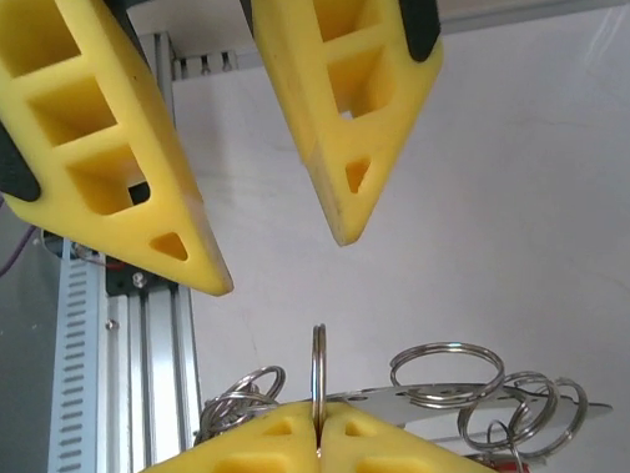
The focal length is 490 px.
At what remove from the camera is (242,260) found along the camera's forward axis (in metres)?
0.50

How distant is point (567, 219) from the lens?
508mm

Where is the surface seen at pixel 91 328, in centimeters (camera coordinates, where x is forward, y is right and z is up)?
(46.0, -21.2, -8.8)

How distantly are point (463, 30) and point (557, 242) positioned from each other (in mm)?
362

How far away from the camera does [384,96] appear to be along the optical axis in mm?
89

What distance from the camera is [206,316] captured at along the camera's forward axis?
0.46 meters

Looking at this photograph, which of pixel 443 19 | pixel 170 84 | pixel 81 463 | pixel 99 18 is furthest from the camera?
pixel 443 19

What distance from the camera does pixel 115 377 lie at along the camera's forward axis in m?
0.43

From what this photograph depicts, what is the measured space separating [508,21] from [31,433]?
0.78 meters

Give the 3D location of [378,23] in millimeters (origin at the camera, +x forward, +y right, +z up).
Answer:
(82, 11, 35)

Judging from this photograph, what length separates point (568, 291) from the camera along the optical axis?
18.26 inches

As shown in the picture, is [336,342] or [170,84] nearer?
[336,342]

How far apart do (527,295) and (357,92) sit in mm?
423

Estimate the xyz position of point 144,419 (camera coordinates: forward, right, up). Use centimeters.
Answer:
(41.3, -14.6, -15.7)

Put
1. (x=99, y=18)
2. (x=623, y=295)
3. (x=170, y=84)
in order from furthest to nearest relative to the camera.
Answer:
(x=170, y=84) → (x=623, y=295) → (x=99, y=18)

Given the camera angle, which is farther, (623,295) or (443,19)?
(443,19)

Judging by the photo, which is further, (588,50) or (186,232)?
(588,50)

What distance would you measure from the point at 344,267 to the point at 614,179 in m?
0.32

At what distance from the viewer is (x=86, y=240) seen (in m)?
0.08

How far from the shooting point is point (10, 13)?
0.07m

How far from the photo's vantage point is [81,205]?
7.9 cm

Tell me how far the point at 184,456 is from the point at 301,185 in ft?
1.58

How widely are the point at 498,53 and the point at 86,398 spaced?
0.63m
